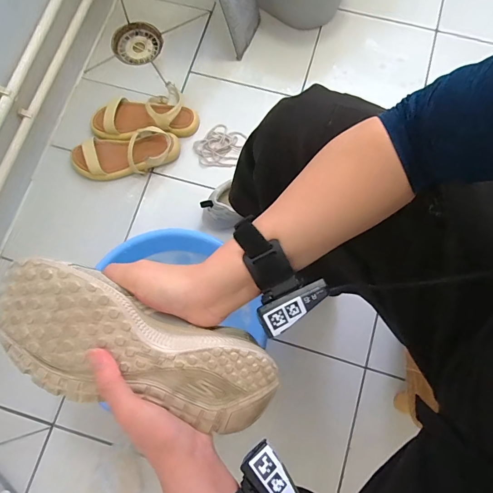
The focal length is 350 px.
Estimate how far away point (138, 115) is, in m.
0.85
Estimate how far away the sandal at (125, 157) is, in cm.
86.1
